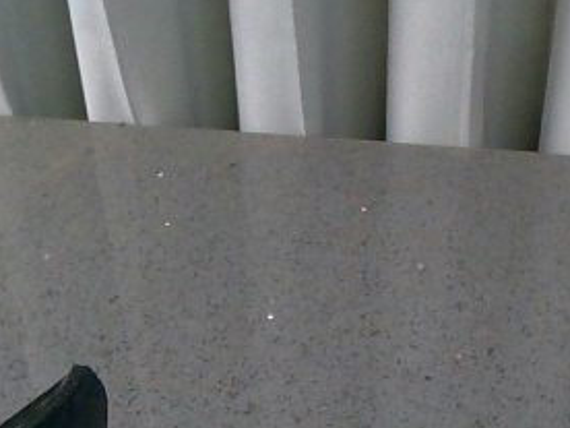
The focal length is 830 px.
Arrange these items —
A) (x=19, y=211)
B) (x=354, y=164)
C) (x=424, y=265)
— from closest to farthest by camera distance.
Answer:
(x=424, y=265) < (x=19, y=211) < (x=354, y=164)

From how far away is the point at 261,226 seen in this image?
596 mm

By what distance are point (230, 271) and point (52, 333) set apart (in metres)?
0.117

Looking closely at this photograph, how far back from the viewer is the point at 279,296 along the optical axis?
0.522 metres

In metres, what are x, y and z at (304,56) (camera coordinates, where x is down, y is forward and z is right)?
(-0.128, 0.676, 0.017)

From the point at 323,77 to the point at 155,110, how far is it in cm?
15.5

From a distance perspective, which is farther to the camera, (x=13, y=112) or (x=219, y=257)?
(x=13, y=112)

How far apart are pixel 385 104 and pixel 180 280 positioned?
0.276m

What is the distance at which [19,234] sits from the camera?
0.598 m

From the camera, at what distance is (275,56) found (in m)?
0.682

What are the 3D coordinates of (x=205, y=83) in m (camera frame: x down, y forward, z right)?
(-0.117, 0.755, -0.070)

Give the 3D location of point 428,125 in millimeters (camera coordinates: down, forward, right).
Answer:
(-75, 695, 123)

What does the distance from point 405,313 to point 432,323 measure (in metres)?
0.019

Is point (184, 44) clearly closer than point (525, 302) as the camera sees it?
No

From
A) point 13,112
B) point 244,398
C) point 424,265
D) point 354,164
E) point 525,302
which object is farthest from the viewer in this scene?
point 13,112

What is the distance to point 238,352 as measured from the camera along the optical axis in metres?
0.475

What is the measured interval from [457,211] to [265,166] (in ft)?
0.542

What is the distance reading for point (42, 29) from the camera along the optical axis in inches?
29.42

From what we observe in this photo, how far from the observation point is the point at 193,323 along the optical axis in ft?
1.642

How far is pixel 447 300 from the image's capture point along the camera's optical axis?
510 mm

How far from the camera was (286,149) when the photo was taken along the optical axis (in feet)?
2.309

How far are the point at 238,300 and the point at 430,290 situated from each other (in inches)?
4.78
